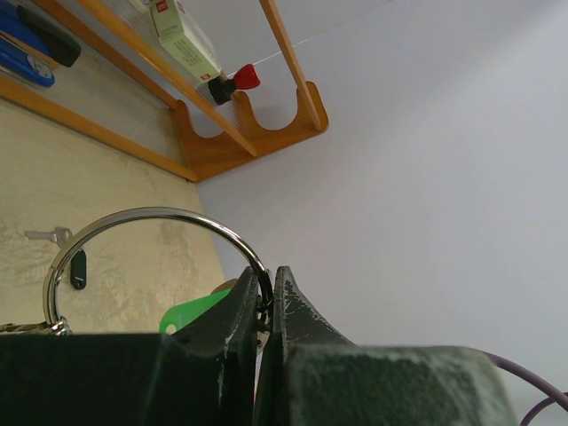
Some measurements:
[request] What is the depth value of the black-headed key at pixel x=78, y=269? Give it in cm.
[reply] 36.8 centimetres
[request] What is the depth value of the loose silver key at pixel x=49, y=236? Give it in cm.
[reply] 35.2 centimetres
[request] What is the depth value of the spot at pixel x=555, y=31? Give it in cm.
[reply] 66.9 centimetres
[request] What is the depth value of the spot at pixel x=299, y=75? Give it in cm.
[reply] 46.2 centimetres
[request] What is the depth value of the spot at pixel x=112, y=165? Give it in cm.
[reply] 49.1 centimetres
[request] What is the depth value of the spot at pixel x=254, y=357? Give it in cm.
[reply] 8.9 centimetres
